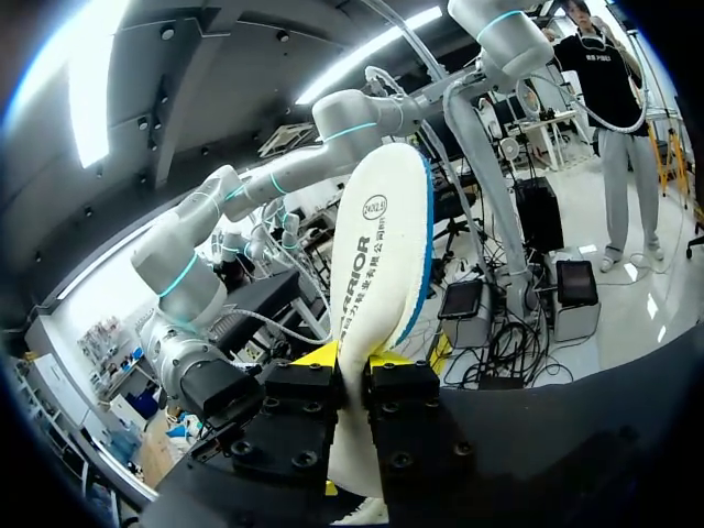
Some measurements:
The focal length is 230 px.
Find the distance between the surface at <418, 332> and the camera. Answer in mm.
The depth is 1529 millimeters.
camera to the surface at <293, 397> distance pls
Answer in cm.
Maybe 7.0 centimeters.
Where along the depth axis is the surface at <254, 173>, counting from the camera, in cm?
I'd say 45.7 centimeters.
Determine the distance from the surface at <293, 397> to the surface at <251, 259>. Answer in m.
That's roughly 1.405 meters.
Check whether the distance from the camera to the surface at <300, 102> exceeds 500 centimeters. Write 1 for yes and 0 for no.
0
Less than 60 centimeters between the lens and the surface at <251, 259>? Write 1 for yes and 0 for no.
0
